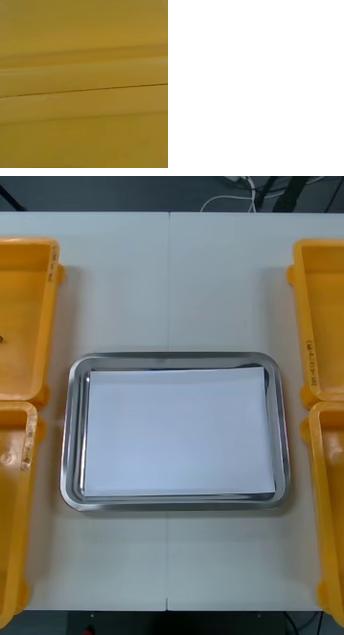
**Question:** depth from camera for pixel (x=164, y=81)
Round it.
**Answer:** 15 centimetres.

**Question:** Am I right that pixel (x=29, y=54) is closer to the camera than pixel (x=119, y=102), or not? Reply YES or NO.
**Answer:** NO.

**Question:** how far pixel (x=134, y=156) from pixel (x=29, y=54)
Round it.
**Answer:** 12 centimetres or so.

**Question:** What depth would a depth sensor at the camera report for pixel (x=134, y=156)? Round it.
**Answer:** It's about 22 centimetres away.

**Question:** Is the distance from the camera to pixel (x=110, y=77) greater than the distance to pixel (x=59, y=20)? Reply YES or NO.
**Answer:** NO.

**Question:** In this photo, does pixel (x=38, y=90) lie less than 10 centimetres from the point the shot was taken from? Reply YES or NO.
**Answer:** NO.

